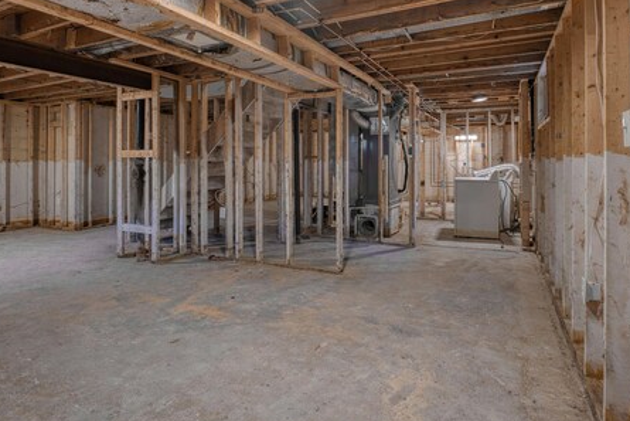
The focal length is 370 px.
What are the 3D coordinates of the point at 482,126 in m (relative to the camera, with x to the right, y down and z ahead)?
(4.95, -2.50, 10.63)

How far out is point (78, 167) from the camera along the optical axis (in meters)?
6.96

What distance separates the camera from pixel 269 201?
10.6 meters

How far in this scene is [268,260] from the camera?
460 centimetres

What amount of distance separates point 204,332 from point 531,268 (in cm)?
350

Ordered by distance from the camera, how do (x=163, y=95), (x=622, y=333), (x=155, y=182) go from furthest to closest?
(x=163, y=95), (x=155, y=182), (x=622, y=333)

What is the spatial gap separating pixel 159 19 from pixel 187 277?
2.62 metres

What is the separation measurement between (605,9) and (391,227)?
484 cm

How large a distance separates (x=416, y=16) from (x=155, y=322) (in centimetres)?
318

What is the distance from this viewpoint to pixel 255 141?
423 cm

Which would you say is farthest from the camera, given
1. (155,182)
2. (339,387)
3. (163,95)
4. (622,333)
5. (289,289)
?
(163,95)

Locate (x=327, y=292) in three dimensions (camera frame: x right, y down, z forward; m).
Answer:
(0.13, 0.72, 3.48)

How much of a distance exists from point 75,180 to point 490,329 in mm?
7135

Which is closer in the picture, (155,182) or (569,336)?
(569,336)

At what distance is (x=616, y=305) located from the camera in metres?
1.61

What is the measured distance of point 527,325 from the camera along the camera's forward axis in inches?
107

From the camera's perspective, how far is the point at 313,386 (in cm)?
206

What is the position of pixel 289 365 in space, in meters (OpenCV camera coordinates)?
(-0.14, 0.87, 2.27)

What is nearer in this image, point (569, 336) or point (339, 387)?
point (339, 387)

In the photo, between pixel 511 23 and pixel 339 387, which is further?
pixel 511 23

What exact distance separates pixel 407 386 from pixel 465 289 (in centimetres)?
173

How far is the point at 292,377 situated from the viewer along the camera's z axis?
84.3 inches

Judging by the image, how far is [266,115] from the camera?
4727 millimetres
